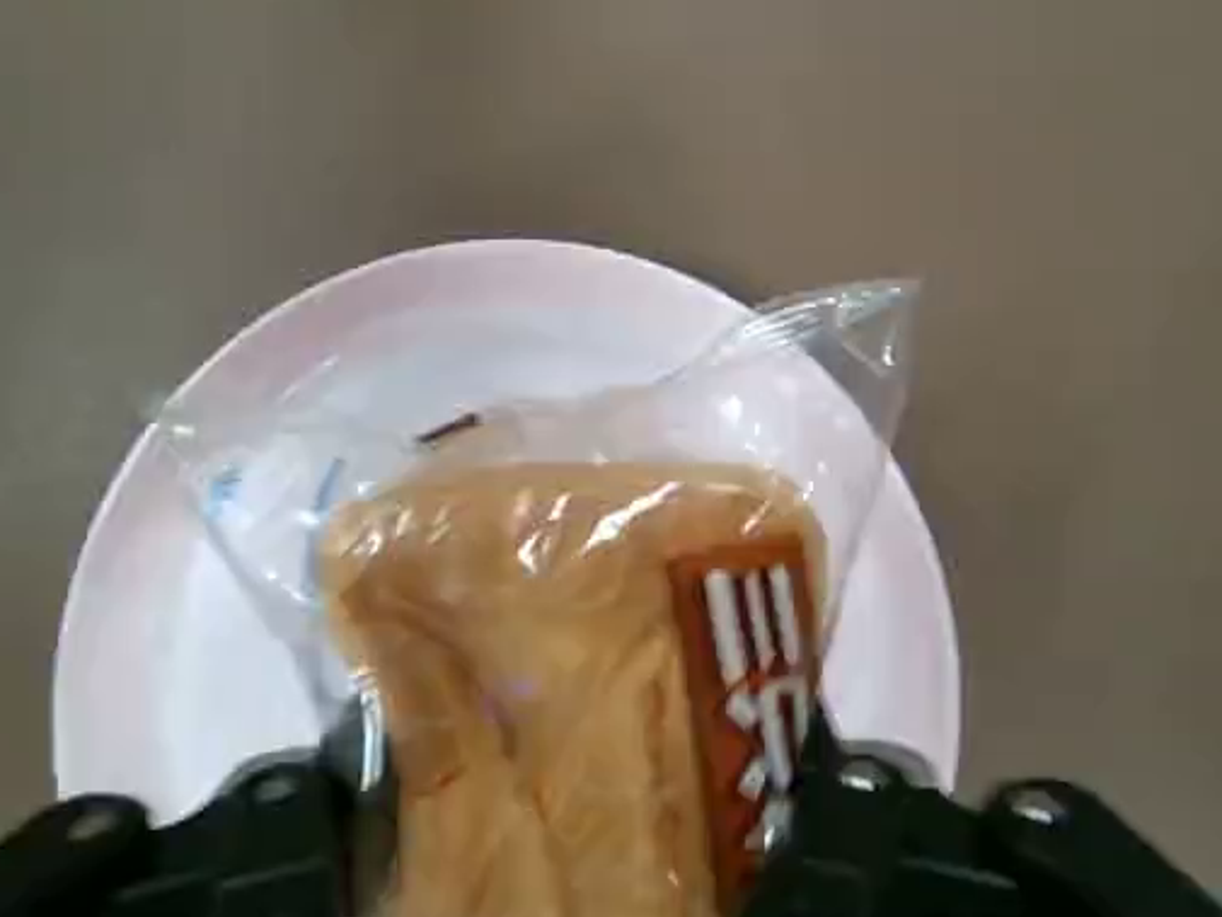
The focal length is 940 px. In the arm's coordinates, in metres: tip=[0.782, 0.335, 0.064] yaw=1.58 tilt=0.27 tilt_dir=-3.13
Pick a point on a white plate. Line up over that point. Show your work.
White plate: at (163, 613)
Spot straight below the gripper: (600, 678)
Error right in the image ≈ -0.099 m
Error up in the image ≈ 0.006 m
Image right, in the arm's axes = (cos(yaw), sin(yaw)) = (cos(1.58), sin(1.58)) = (-0.009, 1.000)
Image up, in the arm's axes = (-sin(yaw), cos(yaw)) = (-1.000, -0.009)
Move = error right × image right + error up × image up = -0.099 × (-0.009, 1.000) + 0.006 × (-1.000, -0.009) = (-0.005, -0.099) m
New position = tip + move = (0.782, 0.335) + (-0.005, -0.099) = (0.777, 0.236) m
Distance to move = √((-0.005)² + (-0.099)²) = 0.099 m
Lined up to begin with (within 0.02 m)? 0.099 ≥ 0.02, so no
